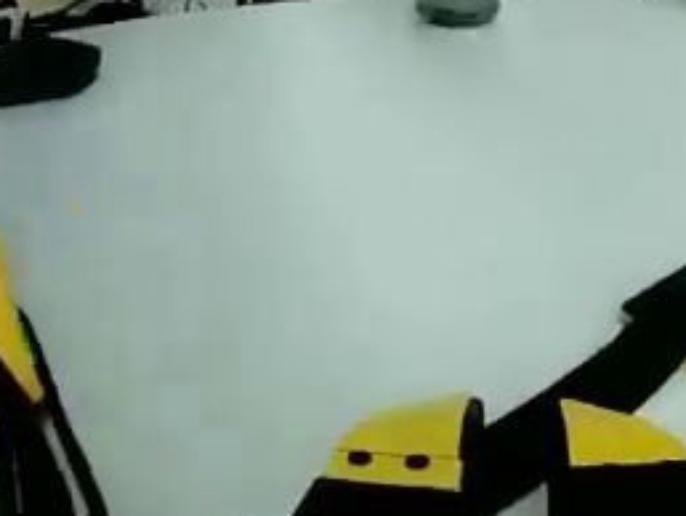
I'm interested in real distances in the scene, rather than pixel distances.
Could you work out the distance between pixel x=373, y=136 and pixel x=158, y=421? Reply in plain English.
Around 16.9cm, point to point.

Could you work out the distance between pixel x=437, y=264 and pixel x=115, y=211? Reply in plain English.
Around 13.0cm, point to point.

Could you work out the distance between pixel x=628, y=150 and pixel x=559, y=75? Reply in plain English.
Around 10.8cm, point to point.

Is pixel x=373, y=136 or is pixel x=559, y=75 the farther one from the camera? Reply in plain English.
Pixel x=559, y=75 is more distant.

